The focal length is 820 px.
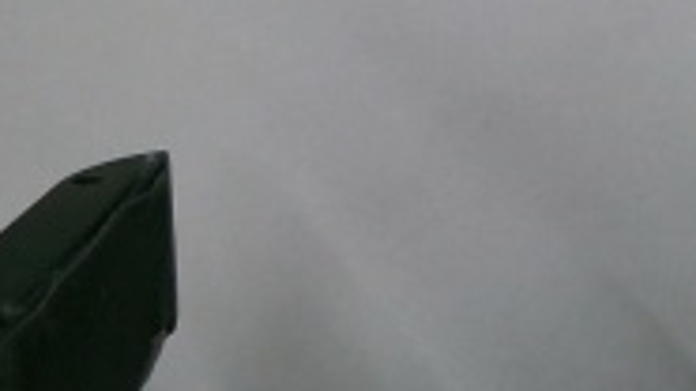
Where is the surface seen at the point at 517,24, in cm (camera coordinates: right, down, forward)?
(3.3, -3.3, 15.4)

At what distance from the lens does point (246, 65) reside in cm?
15.8

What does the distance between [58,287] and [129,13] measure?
11.4 centimetres

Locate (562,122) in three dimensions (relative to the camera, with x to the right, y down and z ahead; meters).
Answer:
(0.038, -0.013, 0.140)

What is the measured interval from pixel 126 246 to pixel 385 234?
2.35 inches

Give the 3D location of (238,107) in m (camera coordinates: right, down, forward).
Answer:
(-0.020, -0.017, 0.153)

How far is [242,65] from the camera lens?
0.158 m

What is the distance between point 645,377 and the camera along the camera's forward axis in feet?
0.378

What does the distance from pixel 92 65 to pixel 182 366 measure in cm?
6.8

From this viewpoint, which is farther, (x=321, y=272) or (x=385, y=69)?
(x=385, y=69)

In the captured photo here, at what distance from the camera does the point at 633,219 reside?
0.128 meters

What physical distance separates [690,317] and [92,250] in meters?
0.086

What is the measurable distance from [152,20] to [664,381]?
0.387 ft

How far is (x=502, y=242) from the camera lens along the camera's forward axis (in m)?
0.130

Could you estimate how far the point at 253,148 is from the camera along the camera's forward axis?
147mm

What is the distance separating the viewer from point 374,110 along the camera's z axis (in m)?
0.148

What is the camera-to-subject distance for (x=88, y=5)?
174mm

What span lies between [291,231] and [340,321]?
1.9 centimetres

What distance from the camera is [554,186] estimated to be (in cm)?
13.4
